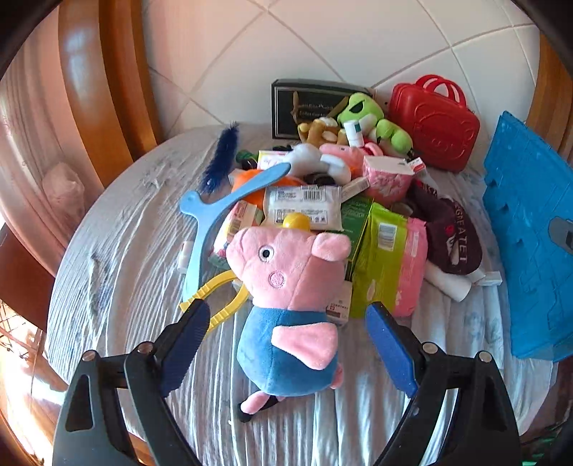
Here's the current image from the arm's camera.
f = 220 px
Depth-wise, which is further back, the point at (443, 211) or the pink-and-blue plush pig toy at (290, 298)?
The point at (443, 211)
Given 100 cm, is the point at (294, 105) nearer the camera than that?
Yes
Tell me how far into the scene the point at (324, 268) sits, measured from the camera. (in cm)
19.3 cm
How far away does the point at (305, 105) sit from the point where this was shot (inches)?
20.5 in
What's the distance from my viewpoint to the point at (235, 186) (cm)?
35.0 cm
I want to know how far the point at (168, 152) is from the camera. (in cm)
59.6 cm
